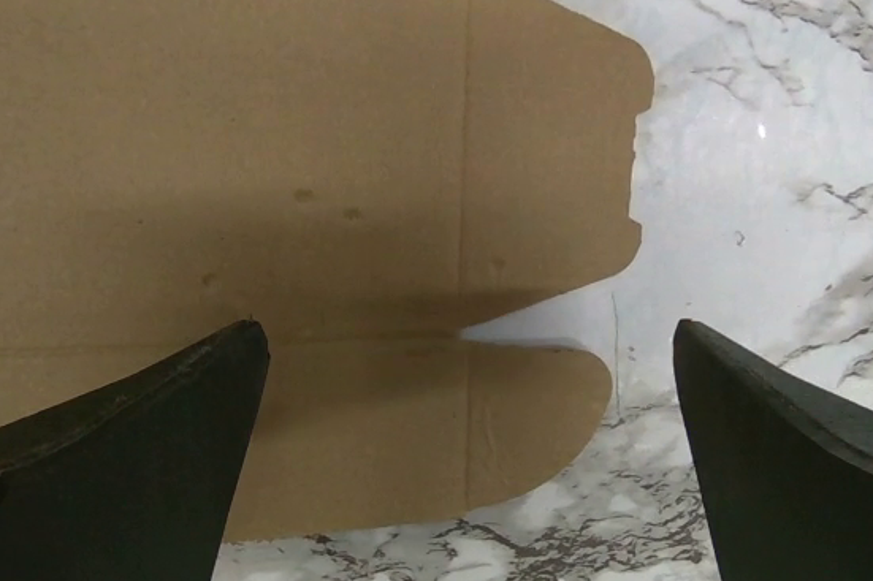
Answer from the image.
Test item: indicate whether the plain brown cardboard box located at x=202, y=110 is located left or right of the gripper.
Hmm, left.
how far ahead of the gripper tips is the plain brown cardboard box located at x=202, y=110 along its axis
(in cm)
Something like 4.1 centimetres.
